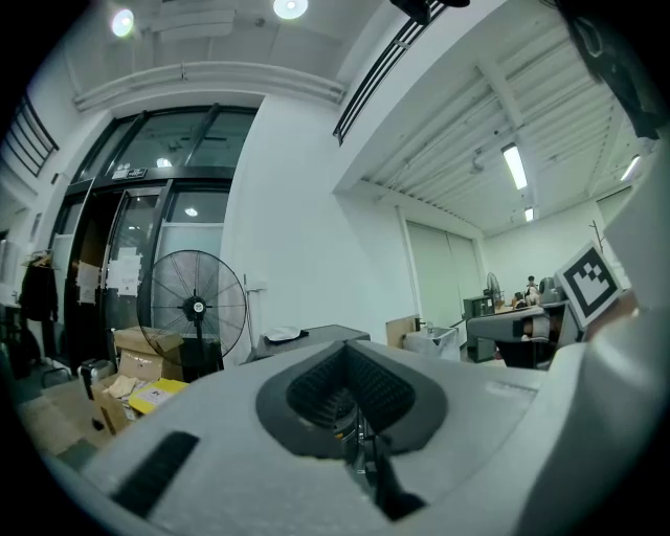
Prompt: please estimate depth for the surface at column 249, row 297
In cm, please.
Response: Roughly 123.7 cm from the viewpoint.

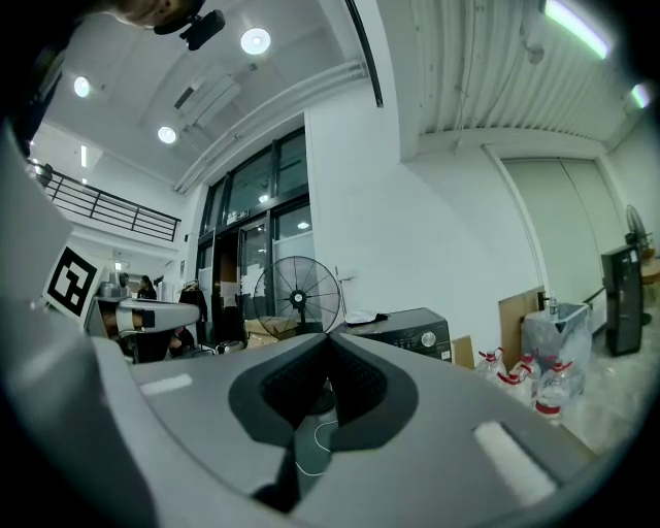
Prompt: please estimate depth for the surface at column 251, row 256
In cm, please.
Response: Roughly 249.6 cm from the viewpoint.

